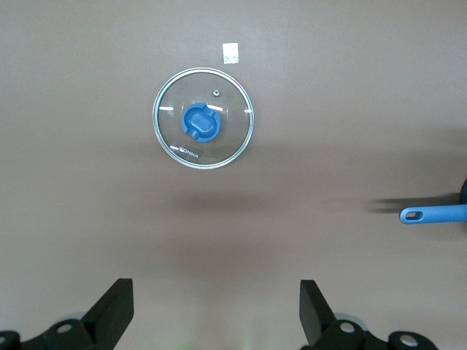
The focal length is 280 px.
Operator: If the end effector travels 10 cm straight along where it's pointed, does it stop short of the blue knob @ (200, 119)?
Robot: yes
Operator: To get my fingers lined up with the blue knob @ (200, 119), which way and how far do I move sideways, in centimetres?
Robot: Close to 4.6 cm left.
